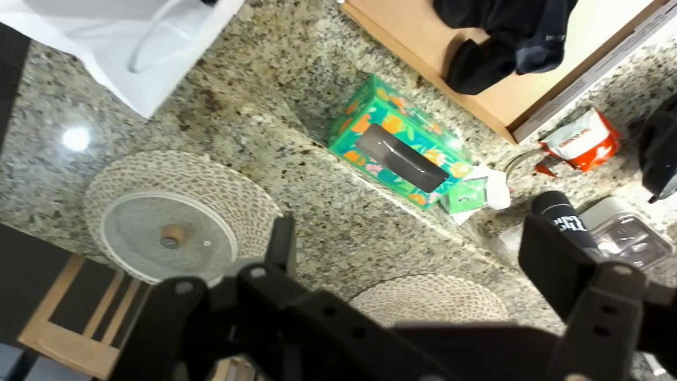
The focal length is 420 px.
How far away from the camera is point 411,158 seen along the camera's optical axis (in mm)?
707

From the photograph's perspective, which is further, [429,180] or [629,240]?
[629,240]

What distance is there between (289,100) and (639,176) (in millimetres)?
704

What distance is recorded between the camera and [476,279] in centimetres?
86.6

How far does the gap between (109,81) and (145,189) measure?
0.383 metres

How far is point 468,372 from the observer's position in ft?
0.273

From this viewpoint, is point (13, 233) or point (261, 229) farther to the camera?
point (13, 233)

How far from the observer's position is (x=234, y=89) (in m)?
0.645

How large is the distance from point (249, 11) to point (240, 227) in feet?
1.220

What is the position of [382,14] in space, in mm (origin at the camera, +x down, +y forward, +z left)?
(-272, 646, -68)

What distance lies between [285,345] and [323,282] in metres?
0.797

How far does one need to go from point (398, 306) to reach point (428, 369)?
2.901 ft

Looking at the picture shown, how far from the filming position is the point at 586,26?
2.147 feet

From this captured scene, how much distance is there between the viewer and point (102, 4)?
44.1 centimetres

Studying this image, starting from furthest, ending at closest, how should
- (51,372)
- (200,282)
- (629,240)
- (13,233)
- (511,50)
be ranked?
(51,372) → (13,233) → (629,240) → (511,50) → (200,282)

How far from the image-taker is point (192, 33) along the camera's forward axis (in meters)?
0.534

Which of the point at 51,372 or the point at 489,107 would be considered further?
the point at 51,372

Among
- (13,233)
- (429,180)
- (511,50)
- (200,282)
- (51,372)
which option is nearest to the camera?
(200,282)

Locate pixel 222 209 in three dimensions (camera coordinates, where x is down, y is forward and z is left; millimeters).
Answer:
(34, 745, 209)

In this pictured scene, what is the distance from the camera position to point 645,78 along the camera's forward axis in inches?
27.95

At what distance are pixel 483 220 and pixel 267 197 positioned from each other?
0.486 m

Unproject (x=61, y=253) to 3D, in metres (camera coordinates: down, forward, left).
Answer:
(0.333, 2.195, 1.470)

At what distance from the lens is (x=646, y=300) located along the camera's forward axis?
0.111 metres
